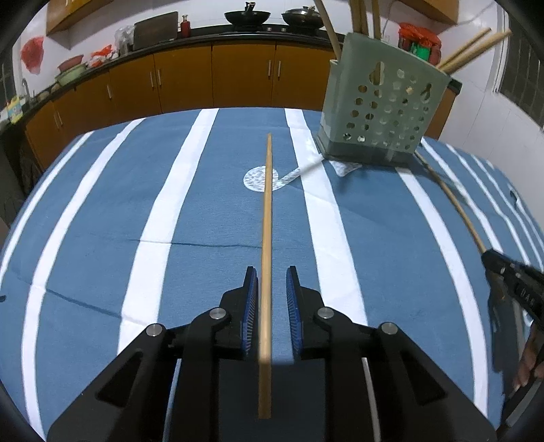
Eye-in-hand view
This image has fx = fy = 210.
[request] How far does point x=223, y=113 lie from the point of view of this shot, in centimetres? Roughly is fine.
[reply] Approximately 28 centimetres
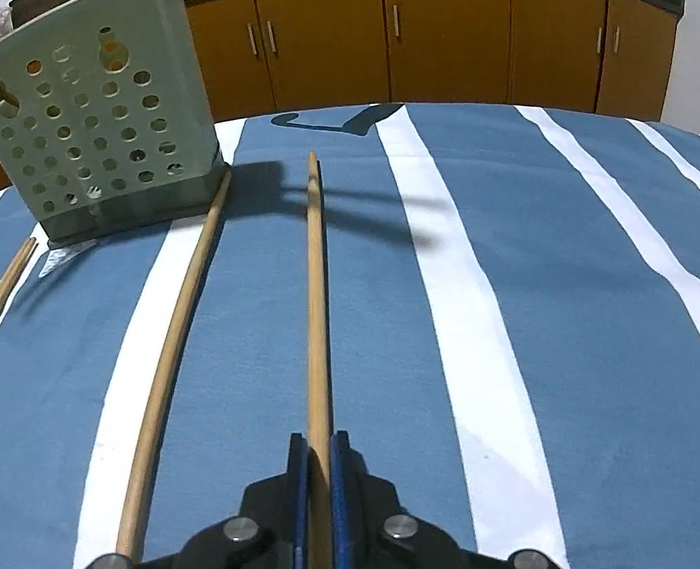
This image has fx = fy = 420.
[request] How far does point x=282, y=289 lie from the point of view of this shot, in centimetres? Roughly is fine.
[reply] Approximately 18 centimetres
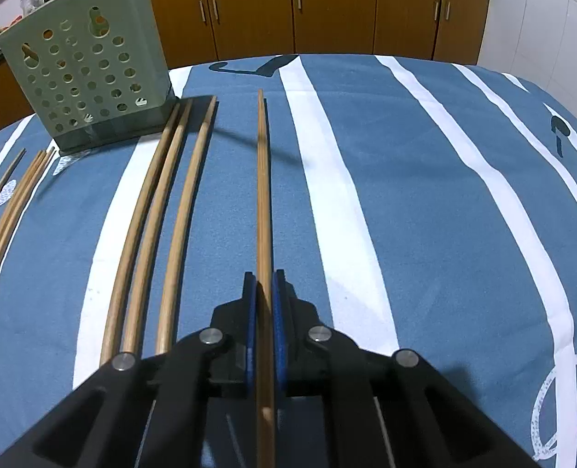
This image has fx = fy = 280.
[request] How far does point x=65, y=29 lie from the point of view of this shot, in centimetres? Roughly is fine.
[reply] Approximately 11 centimetres
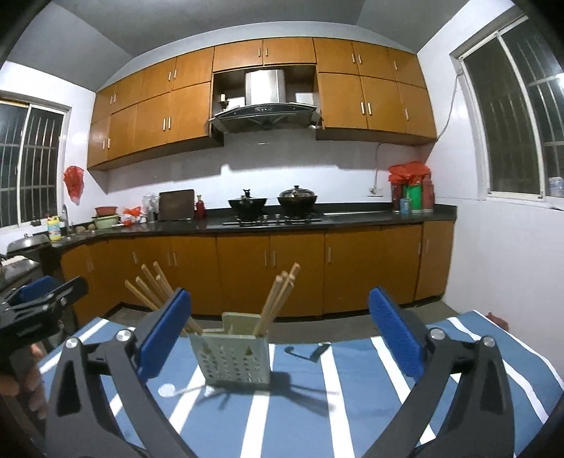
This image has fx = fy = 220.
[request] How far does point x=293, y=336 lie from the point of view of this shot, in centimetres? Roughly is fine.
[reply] Approximately 140 centimetres
